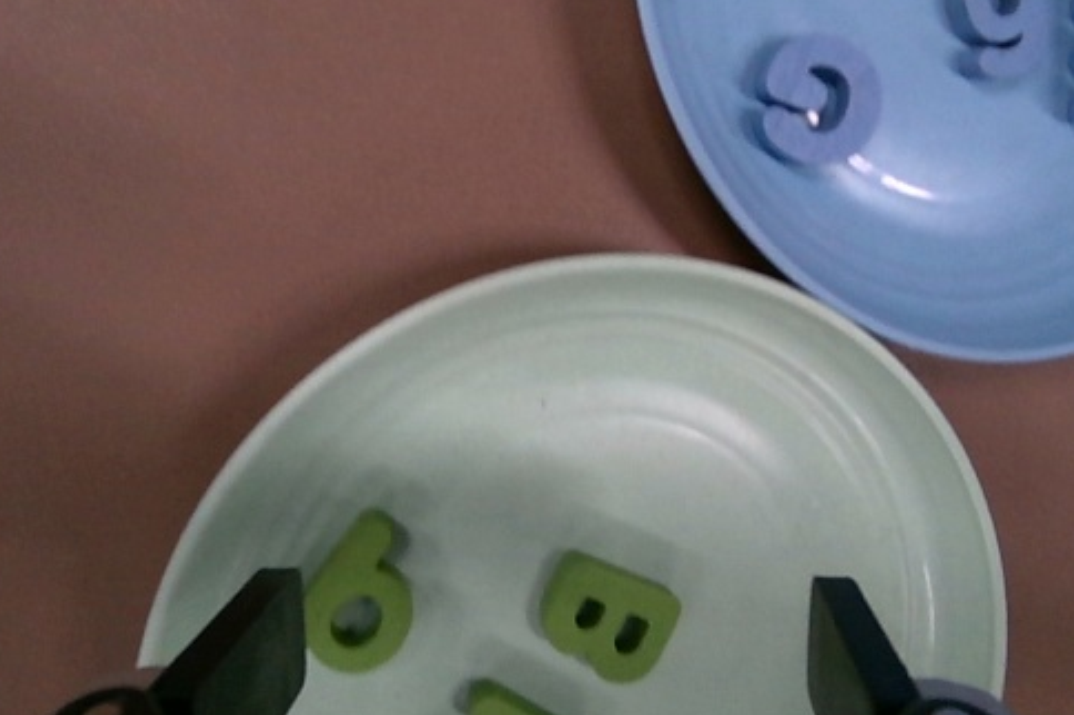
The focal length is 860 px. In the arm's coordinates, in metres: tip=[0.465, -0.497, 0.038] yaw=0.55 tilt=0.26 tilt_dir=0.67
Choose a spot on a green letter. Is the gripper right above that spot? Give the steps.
Green letter: pixel (609, 616)
Where the gripper would land: (524, 544)
Offset right in the picture ≈ 0.018 m
Offset up in the picture ≈ -0.016 m
Picture right, in the arm's axes = (cos(yaw), sin(yaw)) = (cos(0.55), sin(0.55)) = (0.853, 0.523)
Picture up, in the arm's axes = (-sin(yaw), cos(yaw)) = (-0.523, 0.853)
Move = offset right × picture right + offset up × picture up = 0.018 × (0.853, 0.523) + (-0.016) × (-0.523, 0.853) = (0.024, -0.004) m
Target = tip + move = (0.465, -0.497) + (0.024, -0.004) = (0.489, -0.501) m
Distance to move = √(0.024² + (-0.004)²) = 0.024 m
Lined up (within 0.02 m)? 0.024 ≥ 0.02, so no
